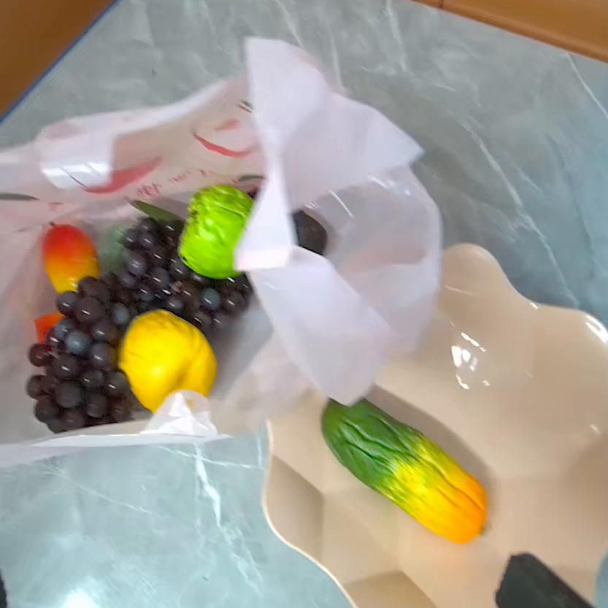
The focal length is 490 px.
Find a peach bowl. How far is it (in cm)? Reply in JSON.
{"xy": [545, 406], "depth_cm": 36.0}
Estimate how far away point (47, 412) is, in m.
0.359
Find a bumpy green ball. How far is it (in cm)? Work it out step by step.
Pixel: (214, 239)
Edge pixels: (206, 275), (223, 185)
Size in the image = sqrt((223 - 206)^2 + (275 - 185)^2) = 92 px
Actual size: about 6.8 cm
Distance = focal length * actual size / size in the image = 490 * 6.8 / 92 = 36.2 cm
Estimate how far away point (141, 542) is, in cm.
38.6
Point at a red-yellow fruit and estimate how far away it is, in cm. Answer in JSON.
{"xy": [71, 255], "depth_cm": 44.6}
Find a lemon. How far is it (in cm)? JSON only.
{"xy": [166, 358], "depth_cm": 36.9}
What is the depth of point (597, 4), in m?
0.493
